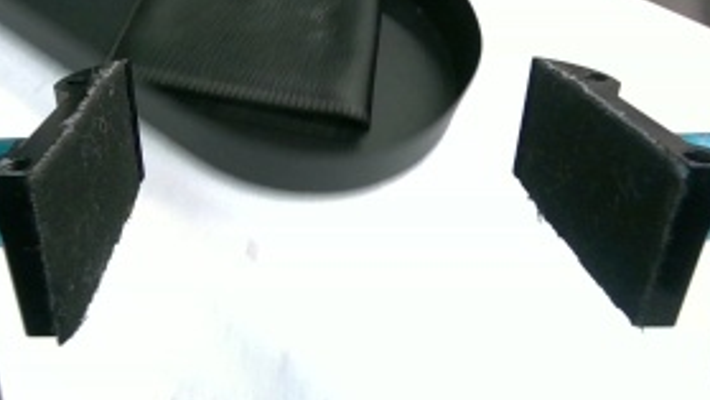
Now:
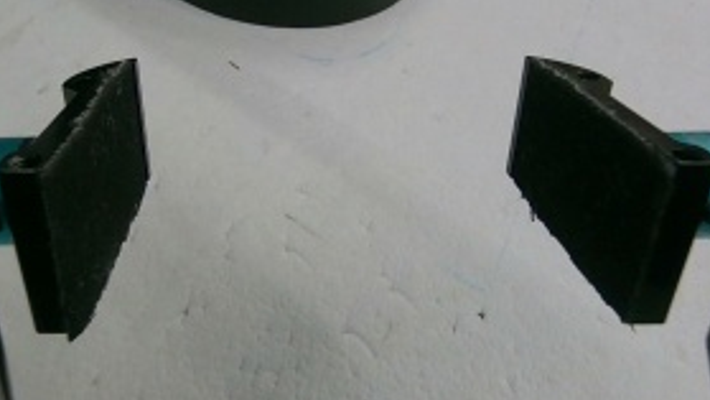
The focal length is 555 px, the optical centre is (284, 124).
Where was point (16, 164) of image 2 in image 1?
on the gripper
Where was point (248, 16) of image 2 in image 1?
[267, 187]
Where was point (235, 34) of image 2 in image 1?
[253, 207]
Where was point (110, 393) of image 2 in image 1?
out of view
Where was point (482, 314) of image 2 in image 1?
out of view
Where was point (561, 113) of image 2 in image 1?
on the gripper
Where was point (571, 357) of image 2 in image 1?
out of view
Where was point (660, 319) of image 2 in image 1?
on the gripper
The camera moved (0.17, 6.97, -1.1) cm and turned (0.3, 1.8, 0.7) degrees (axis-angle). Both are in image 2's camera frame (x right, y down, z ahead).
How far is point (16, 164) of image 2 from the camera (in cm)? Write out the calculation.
In image 1: it moves with the camera, so can't triangulate
Estimated depth ~ 7.3 cm
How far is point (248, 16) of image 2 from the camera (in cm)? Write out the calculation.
In image 1: (267, 187)
Lens distortion: small
Without the rotation = (267, 187) rotated by (-0.3, -1.8, -0.7) degrees = (250, 190)
Disparity in y = 190 - 16 = 174 px
Pixels from centre = 190 - 124 = 66 px
Depth = (focal length * move down - pixels from centre * move ahead) / disparity = (555 * 6.97 - 66 * (-1.1)) / 174 = (3868.35 - (-72.6)) / 174 = 3940.95 / 174 = 22.6 cm
